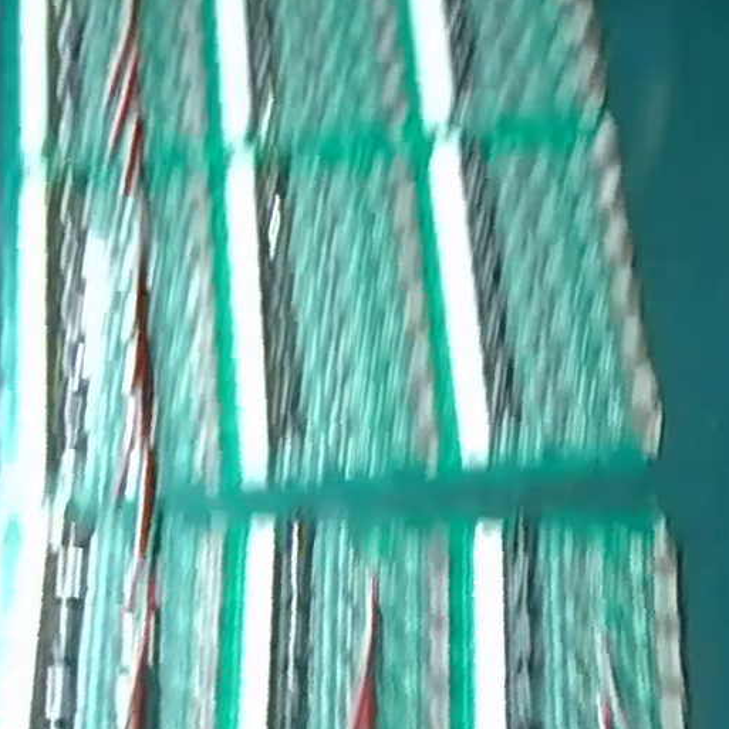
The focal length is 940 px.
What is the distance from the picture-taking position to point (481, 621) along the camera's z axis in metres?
0.257

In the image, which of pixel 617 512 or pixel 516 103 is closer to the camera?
pixel 617 512

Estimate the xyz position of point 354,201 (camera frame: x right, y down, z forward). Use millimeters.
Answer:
(-3, -51, 292)

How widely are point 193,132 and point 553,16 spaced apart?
12.4cm

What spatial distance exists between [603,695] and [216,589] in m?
0.111

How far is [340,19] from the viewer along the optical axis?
0.309 meters

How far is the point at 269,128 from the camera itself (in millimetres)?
297

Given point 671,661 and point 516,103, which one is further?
point 516,103

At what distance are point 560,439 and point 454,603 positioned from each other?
57mm

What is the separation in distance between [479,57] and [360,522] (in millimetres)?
152

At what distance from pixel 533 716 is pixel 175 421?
0.130 m

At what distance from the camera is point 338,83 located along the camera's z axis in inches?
11.92

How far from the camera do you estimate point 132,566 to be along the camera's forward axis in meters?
0.264

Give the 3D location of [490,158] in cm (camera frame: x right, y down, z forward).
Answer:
(3.9, -6.4, 29.2)

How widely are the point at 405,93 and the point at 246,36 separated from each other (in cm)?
5.5

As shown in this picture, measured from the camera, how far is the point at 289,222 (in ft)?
0.945

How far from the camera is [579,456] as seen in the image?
0.272 meters

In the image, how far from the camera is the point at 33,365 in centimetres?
27.9

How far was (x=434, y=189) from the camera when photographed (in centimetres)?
28.9

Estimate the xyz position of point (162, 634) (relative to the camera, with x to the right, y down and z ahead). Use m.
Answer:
(-0.056, 0.075, 0.260)
